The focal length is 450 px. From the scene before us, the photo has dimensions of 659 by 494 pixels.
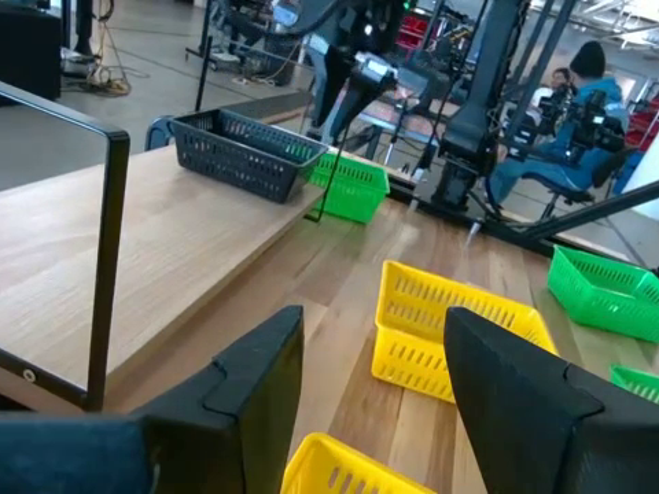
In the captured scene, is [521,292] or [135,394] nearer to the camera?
[135,394]

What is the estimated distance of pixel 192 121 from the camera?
0.54 metres

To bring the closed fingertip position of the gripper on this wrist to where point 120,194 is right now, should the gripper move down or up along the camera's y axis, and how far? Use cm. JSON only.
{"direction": "up", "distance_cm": 4.1}

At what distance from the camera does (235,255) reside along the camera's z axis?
384mm

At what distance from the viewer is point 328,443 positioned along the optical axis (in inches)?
8.87

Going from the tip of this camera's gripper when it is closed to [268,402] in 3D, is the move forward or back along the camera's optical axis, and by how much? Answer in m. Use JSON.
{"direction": "back", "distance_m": 0.038}

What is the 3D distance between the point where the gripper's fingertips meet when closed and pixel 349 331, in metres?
0.30

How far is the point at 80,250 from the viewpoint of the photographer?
33.0 cm

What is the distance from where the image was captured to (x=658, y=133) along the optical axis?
298.7cm

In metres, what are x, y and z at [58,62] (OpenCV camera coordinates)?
(-1.856, -1.263, 3.081)

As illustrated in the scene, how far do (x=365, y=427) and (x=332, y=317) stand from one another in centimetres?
12.3

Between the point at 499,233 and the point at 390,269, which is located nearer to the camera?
the point at 390,269

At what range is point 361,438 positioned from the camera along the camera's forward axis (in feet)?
0.99

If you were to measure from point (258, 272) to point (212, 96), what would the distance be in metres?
3.98

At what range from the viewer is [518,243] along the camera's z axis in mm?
734

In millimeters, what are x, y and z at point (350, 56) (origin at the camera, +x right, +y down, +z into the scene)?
(21, -183, 429)

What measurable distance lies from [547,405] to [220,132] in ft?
1.95

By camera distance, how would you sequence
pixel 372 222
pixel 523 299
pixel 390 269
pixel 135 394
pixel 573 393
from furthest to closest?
pixel 372 222
pixel 523 299
pixel 390 269
pixel 135 394
pixel 573 393

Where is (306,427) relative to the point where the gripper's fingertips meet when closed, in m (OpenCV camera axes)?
(-0.029, 0.102, 0.190)

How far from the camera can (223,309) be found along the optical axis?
385mm

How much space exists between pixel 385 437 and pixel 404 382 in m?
0.06

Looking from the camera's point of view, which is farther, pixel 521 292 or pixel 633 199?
pixel 633 199

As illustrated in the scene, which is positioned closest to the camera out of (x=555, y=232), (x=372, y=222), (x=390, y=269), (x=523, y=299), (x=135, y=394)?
(x=135, y=394)

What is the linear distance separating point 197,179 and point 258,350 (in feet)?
1.48

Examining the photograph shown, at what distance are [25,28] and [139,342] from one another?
333.1 centimetres

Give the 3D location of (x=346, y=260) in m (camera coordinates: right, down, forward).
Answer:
(0.020, 0.016, 0.525)

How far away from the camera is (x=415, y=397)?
351mm
